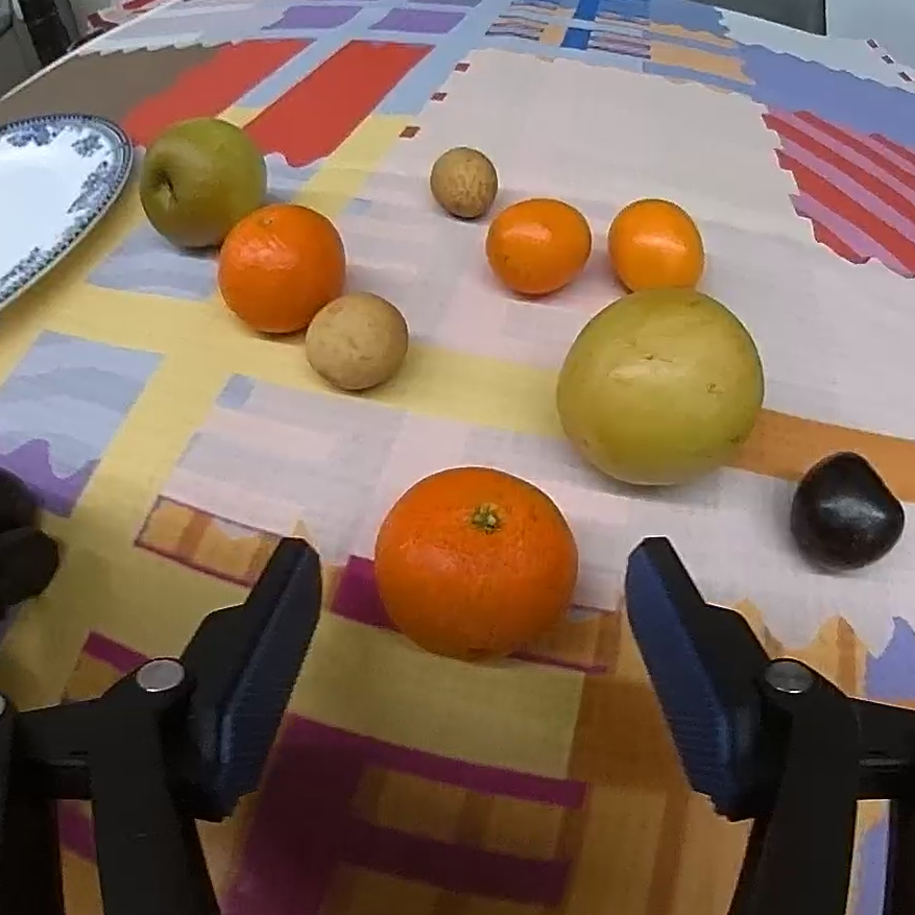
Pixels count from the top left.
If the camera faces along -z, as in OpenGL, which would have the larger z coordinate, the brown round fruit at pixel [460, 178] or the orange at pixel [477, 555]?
the orange

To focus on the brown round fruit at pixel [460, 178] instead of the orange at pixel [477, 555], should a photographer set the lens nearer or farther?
farther

